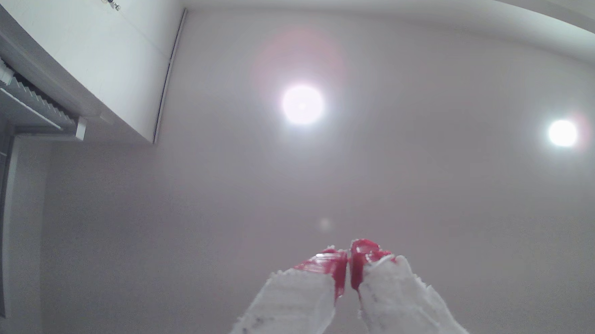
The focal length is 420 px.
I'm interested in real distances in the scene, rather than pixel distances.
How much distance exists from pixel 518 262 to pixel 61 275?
1.112 meters

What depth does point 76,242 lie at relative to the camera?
33.89 inches

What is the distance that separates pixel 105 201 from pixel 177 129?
0.822 ft

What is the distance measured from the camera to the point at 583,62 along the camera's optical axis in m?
0.927

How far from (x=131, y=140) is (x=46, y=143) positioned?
0.338 meters

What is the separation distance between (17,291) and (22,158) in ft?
1.155

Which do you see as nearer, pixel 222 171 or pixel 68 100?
pixel 68 100

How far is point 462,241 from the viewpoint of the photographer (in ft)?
2.739

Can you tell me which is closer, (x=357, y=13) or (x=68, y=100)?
(x=68, y=100)

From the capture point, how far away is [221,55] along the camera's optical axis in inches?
37.42

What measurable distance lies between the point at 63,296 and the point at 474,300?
988mm

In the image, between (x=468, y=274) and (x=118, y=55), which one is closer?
(x=118, y=55)

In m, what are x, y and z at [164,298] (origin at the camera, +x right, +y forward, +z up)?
(-0.294, 0.828, -0.288)

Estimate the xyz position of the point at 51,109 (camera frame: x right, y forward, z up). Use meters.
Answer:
(-0.437, 0.599, 0.103)

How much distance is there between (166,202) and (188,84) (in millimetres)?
283

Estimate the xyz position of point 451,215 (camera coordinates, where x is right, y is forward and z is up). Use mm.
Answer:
(334, 849, -105)

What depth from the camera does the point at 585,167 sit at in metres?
0.861

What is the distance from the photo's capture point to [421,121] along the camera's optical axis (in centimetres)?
89.8

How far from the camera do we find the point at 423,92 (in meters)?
0.913

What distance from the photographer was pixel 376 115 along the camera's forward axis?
0.903 metres

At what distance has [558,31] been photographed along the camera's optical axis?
0.832m
